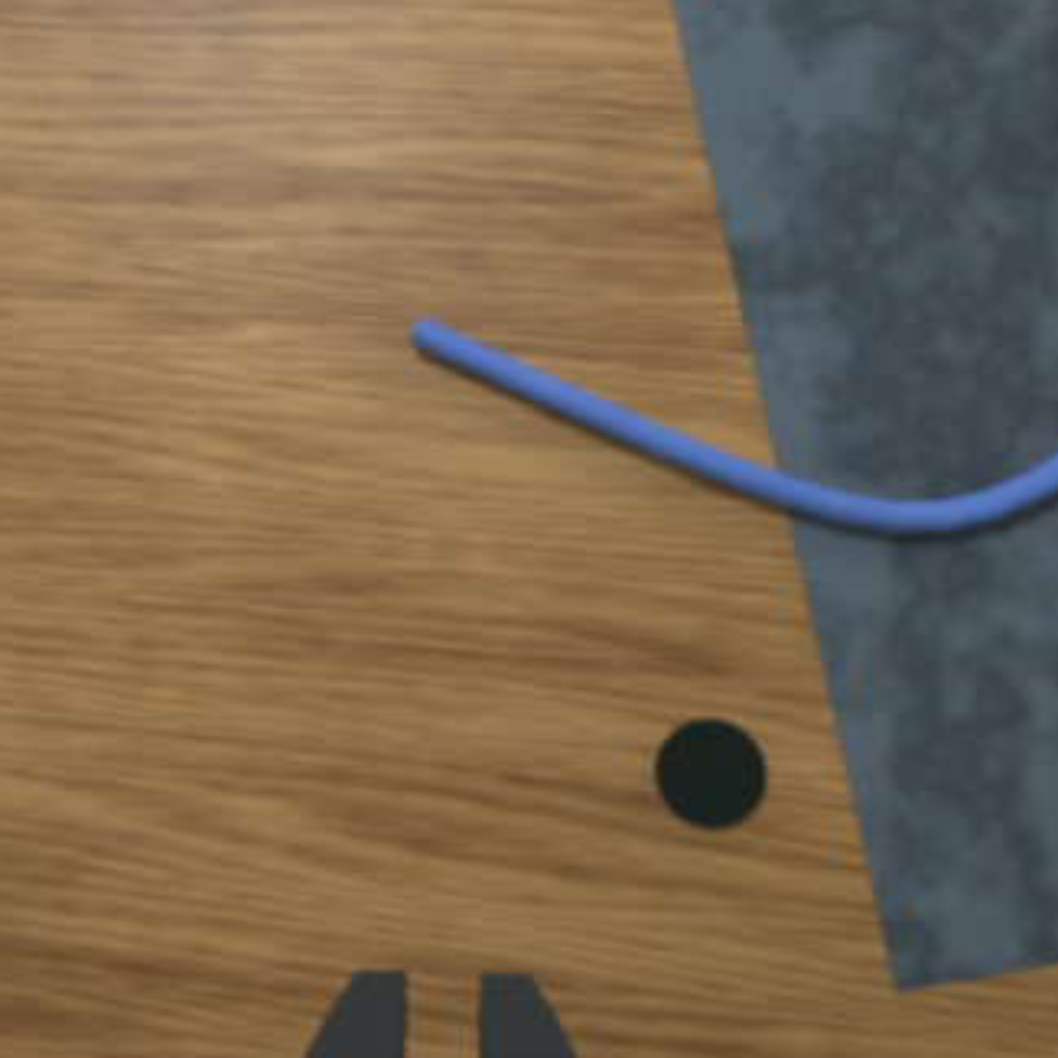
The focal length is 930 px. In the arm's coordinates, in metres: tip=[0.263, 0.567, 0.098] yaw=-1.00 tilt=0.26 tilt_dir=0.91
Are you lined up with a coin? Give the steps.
Coin: pixel (711, 773)
Going straight down, the gripper lands at: (484, 774)
Gap right in the image ≈ 0.052 m
Gap up in the image ≈ 0.003 m
Image right, in the arm's axes = (cos(yaw), sin(yaw)) = (cos(-1.00), sin(-1.00)) = (0.540, -0.841)
Image up, in the arm's axes = (-sin(yaw), cos(yaw)) = (0.841, 0.540)
Move = gap right · image right + gap up · image up = 0.052 · (0.540, -0.841) + 0.003 · (0.841, 0.540) = (0.031, -0.042) m
Target = tip + move = (0.263, 0.567) + (0.031, -0.042) = (0.294, 0.525) m
Length of the move = √(0.031² + (-0.042)²) = 0.052 m
Lined up (within 0.02 m)? 0.052 ≥ 0.02, so no
